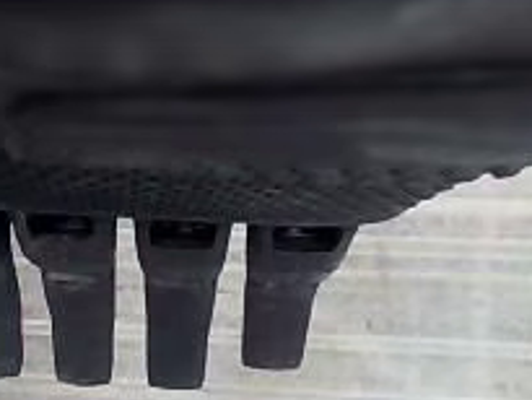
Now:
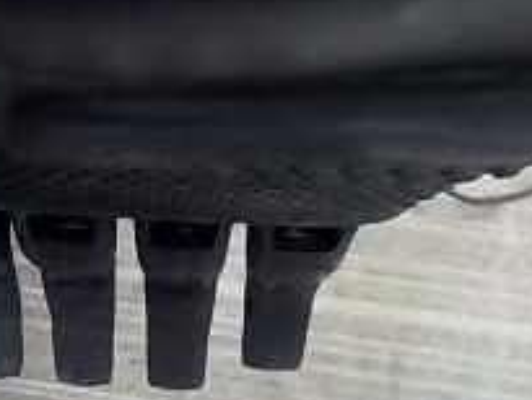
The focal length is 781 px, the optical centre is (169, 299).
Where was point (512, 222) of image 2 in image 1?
hidden
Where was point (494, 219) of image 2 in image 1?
hidden
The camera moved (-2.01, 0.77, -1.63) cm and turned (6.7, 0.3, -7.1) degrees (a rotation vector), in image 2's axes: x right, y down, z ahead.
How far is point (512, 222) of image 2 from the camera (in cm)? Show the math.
Match in image 1: hidden, so can't triangulate
Depth by eye ≈ 63.3 cm
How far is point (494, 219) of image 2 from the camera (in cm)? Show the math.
Match in image 1: hidden, so can't triangulate
Depth by eye ≈ 63.6 cm
